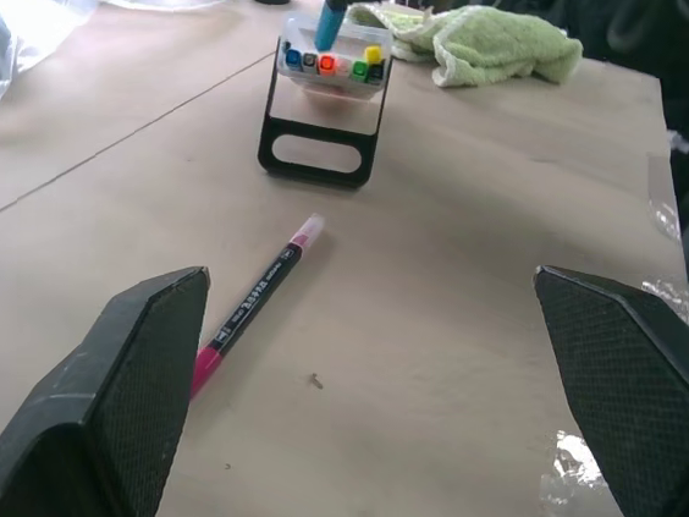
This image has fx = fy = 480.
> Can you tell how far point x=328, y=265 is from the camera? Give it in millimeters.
I'd estimate 261 millimeters.
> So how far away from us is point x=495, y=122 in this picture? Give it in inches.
The depth is 16.4 inches.
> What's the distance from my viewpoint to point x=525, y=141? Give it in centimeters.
40.3 centimeters, roughly.
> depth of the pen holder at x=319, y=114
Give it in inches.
The depth is 14.8 inches.
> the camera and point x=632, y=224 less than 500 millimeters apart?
Yep
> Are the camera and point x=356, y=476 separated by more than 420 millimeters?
Nope
